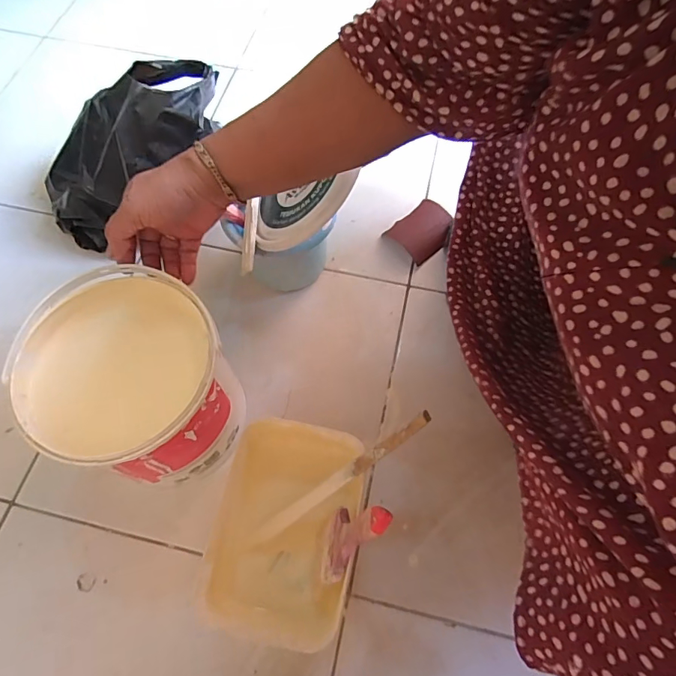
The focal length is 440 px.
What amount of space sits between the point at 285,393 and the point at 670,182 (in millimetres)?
442

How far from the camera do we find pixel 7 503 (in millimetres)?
507

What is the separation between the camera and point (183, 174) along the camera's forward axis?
1.228 feet

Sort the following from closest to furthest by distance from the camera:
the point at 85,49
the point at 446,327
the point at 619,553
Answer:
the point at 619,553 < the point at 446,327 < the point at 85,49

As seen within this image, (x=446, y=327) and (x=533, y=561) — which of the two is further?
(x=446, y=327)

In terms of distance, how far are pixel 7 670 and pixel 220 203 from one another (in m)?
0.51

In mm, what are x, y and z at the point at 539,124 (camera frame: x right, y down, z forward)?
(124, -131, 270)

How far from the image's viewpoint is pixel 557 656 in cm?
26.8

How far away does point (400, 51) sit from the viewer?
1.014ft

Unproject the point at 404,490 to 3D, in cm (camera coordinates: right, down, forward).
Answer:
(7.7, 17.8, 51.4)

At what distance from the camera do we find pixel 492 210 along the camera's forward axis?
478 mm

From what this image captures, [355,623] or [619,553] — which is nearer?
[619,553]

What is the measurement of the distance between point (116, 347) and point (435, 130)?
34.2 cm

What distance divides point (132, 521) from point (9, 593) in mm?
133

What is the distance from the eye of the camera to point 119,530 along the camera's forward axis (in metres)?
0.50

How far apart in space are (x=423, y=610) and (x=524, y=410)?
0.827 feet

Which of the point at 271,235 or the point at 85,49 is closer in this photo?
the point at 271,235

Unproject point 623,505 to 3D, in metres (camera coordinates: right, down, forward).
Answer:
(0.171, 0.100, 0.264)

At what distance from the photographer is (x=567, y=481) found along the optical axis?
279 millimetres

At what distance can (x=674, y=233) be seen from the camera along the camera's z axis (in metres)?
0.21

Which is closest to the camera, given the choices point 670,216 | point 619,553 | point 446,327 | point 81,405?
point 670,216

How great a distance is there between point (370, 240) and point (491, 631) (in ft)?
1.66

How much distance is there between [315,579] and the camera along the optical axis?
1.507ft
